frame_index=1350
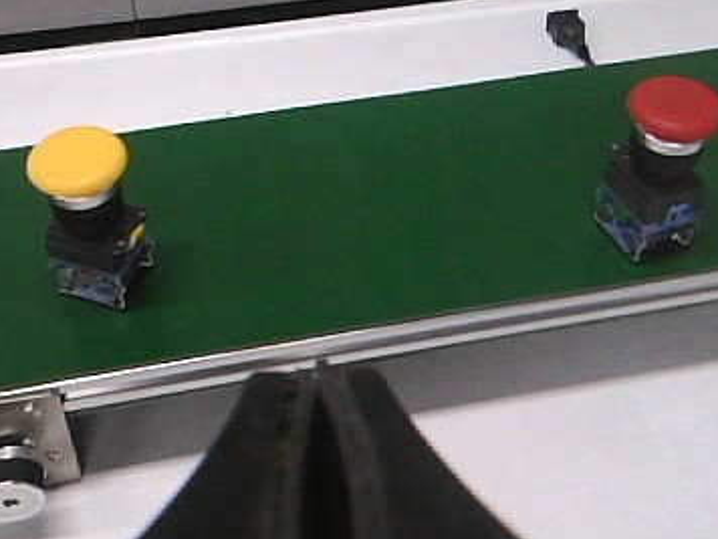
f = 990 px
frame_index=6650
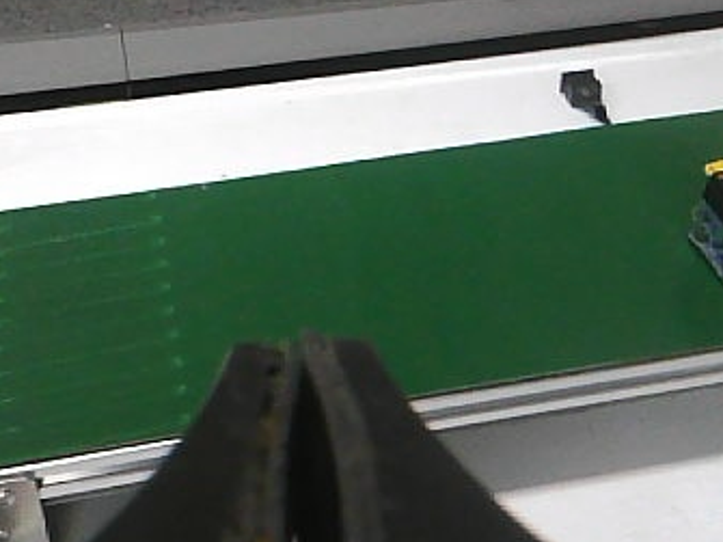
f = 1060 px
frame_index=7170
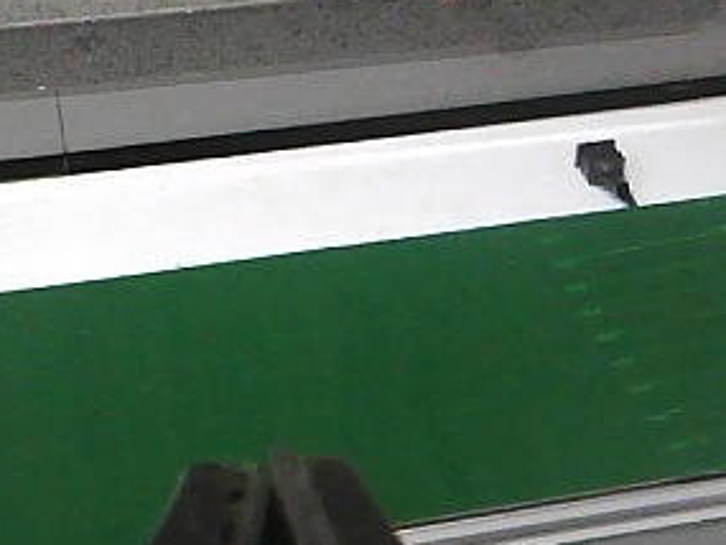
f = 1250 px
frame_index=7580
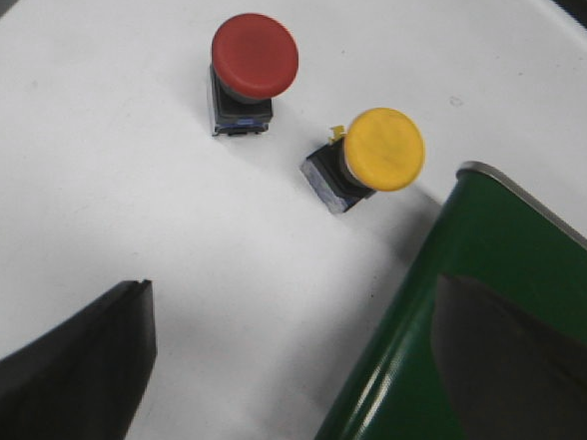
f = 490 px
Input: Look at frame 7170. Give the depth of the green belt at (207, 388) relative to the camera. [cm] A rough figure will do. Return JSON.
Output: {"result_cm": 46}
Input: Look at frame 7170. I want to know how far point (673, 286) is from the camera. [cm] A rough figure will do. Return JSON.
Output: {"result_cm": 51}
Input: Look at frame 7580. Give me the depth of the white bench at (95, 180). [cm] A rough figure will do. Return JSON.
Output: {"result_cm": 26}
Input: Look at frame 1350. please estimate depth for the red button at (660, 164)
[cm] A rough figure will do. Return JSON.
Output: {"result_cm": 41}
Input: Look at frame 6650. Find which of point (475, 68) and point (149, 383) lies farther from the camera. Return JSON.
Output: {"result": "point (475, 68)"}
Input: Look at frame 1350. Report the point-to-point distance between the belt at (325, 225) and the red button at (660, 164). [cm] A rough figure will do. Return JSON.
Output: {"result_cm": 15}
